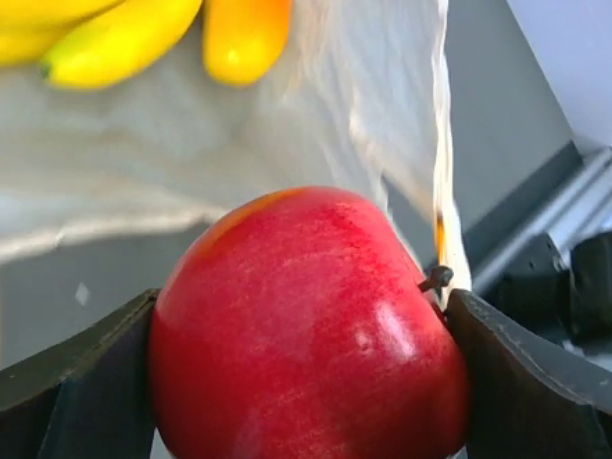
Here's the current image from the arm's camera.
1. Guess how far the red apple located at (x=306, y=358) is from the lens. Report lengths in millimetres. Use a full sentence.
Seen from the camera, the red apple located at (x=306, y=358) lies at a depth of 103 millimetres.
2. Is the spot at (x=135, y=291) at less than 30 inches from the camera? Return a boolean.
true
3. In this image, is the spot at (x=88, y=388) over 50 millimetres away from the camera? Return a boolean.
true
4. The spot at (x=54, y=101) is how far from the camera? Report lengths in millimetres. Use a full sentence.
The spot at (x=54, y=101) has a depth from the camera of 313 millimetres.
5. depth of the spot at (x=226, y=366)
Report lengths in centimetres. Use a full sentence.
From the lens, the spot at (x=226, y=366) is about 10.5 centimetres away.
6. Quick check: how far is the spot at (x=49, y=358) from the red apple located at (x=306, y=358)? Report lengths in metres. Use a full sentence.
The actual distance between the spot at (x=49, y=358) and the red apple located at (x=306, y=358) is close to 0.046 metres.
